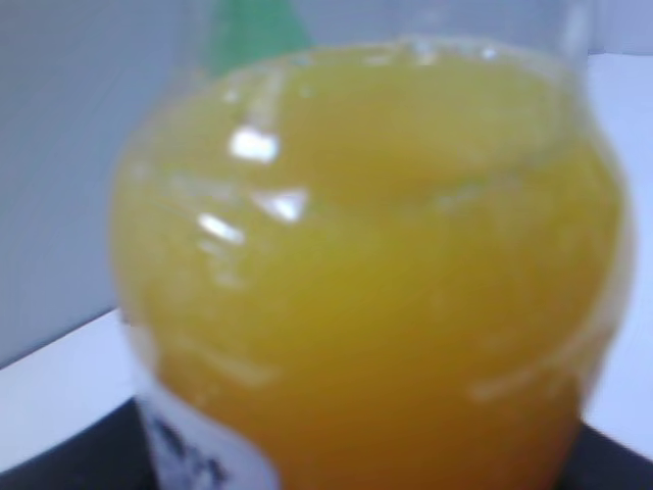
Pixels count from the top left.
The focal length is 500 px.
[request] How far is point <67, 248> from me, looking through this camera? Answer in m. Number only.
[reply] 0.341
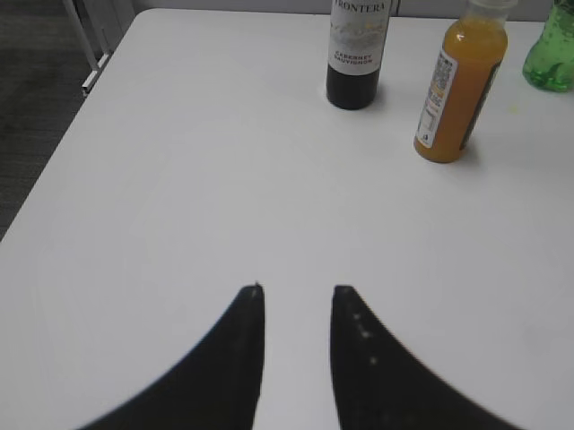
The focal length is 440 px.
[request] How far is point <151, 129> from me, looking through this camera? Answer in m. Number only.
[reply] 0.524
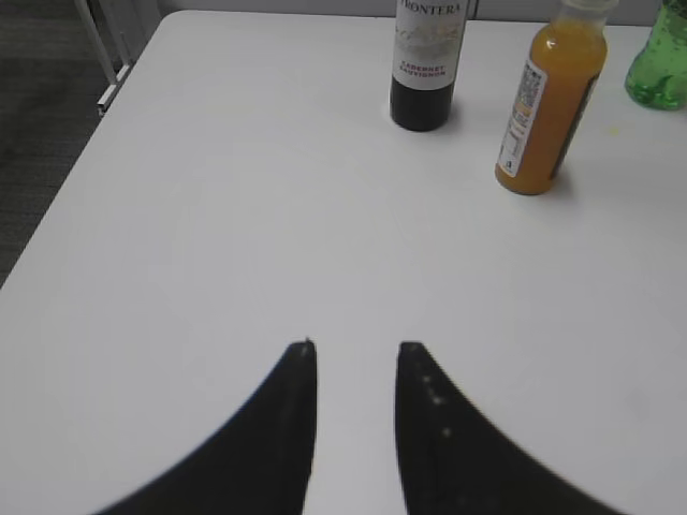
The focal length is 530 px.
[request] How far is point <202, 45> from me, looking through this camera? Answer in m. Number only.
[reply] 0.656
